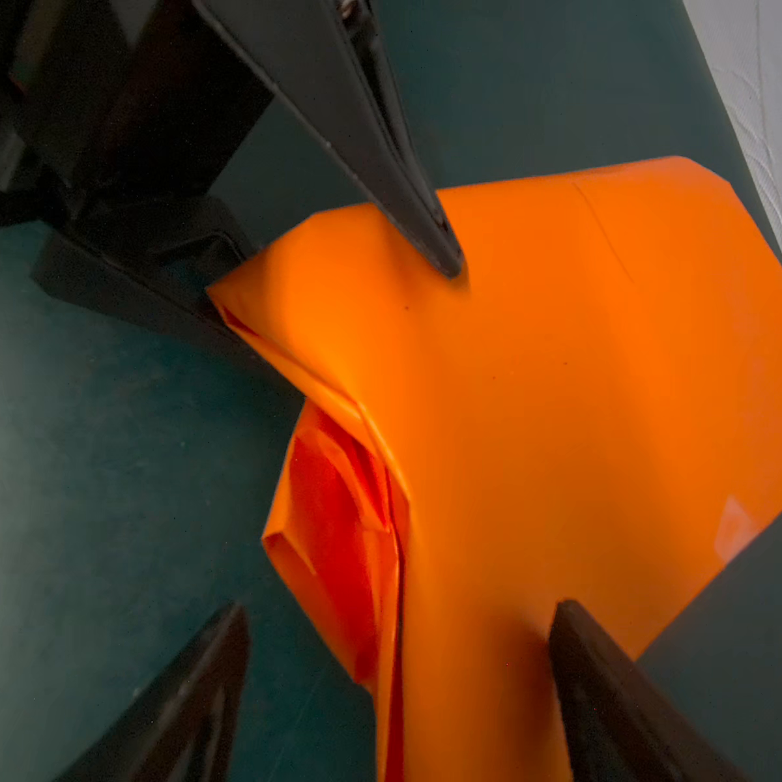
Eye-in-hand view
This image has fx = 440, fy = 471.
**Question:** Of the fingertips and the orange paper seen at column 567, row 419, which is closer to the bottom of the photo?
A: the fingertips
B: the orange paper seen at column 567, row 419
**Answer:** A

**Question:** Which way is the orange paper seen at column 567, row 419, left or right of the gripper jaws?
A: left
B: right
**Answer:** B

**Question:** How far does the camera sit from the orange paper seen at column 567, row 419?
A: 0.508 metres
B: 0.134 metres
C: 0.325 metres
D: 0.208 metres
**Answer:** B

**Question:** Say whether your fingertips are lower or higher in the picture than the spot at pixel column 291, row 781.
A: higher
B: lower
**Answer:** A

